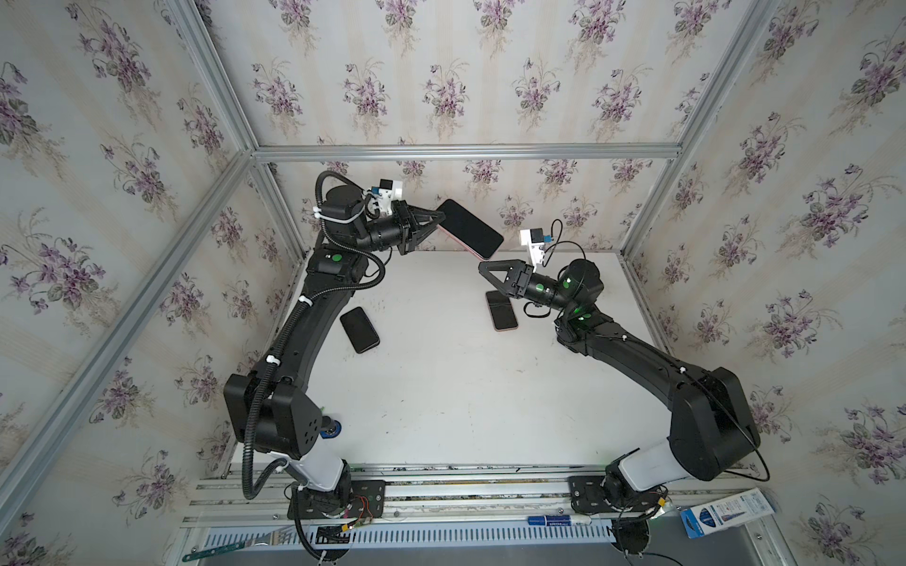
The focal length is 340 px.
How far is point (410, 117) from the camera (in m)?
0.962
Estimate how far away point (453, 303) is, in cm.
108.5
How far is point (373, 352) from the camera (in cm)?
97.2
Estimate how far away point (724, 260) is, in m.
0.873
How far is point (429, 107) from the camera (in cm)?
94.2
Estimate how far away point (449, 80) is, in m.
0.896
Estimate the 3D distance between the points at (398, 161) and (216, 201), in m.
0.501
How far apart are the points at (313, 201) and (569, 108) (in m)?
0.836
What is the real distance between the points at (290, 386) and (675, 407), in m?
0.499
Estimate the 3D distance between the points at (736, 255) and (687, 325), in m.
0.250
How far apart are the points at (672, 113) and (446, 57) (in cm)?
62.1
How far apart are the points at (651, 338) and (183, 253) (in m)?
1.200
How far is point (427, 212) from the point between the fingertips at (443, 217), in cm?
3.5
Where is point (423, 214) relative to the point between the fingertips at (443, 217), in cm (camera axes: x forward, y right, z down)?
-1.6, -3.9, -0.1
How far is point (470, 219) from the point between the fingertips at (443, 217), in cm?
5.7
